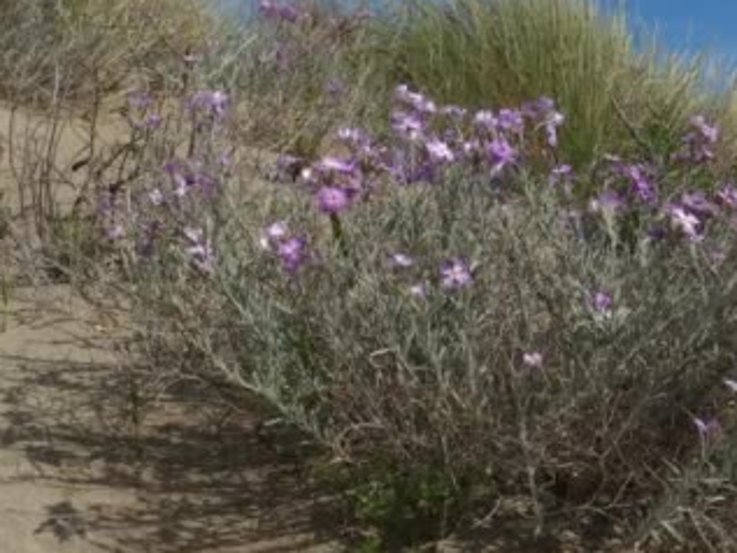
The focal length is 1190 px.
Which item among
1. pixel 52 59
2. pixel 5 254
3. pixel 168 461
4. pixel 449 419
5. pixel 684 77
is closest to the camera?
pixel 449 419

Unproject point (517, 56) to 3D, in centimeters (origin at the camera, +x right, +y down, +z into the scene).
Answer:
(99, -146, 789)

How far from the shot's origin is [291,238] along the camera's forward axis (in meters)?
2.52

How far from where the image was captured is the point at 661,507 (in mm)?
2111

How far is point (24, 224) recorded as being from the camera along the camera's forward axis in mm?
4063

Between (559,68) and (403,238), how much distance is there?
5302 millimetres

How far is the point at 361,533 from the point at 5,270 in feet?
6.55

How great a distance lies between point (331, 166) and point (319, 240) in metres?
0.45

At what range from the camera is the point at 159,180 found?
3380 millimetres

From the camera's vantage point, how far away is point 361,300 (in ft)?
8.04

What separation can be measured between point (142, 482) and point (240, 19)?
588 cm

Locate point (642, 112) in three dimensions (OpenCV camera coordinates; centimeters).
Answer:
(177, -106, 762)

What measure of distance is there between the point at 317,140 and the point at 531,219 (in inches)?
145

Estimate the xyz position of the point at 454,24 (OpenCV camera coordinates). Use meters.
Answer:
(0.62, -1.82, 8.53)

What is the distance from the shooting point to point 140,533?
2406mm

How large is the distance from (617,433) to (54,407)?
4.71 ft

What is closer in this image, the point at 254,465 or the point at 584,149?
the point at 254,465

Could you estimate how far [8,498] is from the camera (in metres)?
2.51

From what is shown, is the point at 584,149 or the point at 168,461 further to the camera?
the point at 584,149

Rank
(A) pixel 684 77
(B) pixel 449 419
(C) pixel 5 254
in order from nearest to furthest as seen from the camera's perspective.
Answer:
1. (B) pixel 449 419
2. (C) pixel 5 254
3. (A) pixel 684 77

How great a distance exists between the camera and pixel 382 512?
2.37 metres

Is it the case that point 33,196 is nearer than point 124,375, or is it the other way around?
point 124,375

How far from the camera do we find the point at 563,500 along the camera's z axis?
2495mm
